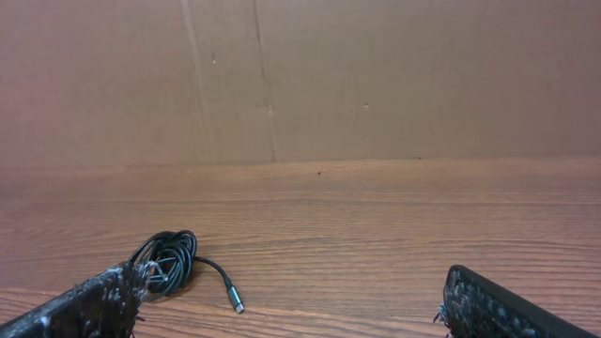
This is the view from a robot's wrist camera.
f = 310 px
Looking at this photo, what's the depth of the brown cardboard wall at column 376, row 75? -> About 55.4 centimetres
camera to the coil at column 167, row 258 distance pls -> About 34.9 centimetres
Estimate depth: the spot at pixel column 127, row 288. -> About 8.4 centimetres
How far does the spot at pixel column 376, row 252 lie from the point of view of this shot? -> About 37.3 centimetres
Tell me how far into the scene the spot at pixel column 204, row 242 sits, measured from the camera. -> About 42.7 centimetres
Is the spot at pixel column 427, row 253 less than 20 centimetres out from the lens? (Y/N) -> N
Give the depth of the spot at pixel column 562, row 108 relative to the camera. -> About 52.1 centimetres
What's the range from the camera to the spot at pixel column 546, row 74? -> About 50.5 centimetres
